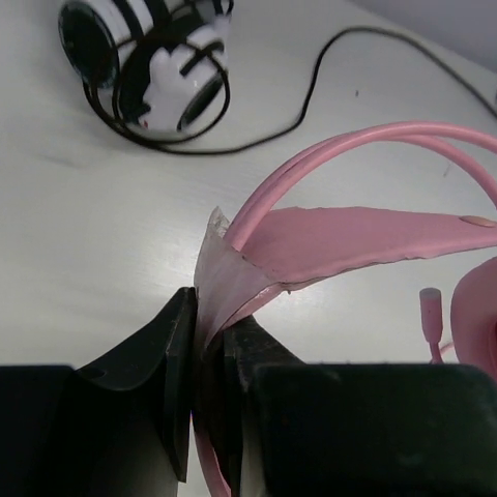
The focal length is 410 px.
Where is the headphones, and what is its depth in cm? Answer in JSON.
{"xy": [156, 52], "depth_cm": 28.5}
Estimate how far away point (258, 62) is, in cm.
43.5
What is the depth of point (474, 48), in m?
0.55
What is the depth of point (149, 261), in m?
0.35
